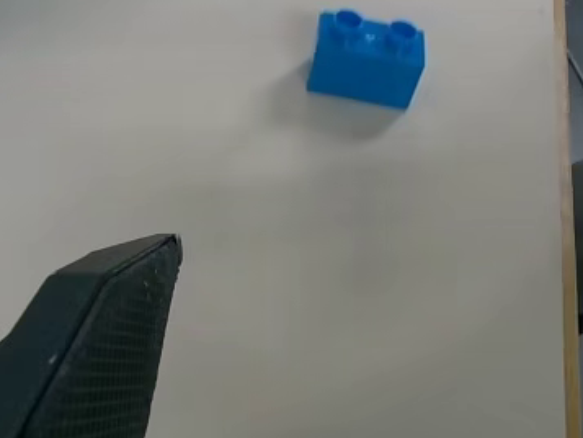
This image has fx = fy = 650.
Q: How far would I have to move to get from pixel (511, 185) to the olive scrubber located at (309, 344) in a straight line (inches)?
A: Can't see any olive scrubber.
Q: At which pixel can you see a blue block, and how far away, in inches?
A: (369, 61), 7.2 inches
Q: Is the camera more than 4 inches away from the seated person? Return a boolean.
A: Not in frame.
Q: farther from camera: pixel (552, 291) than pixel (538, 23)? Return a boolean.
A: False
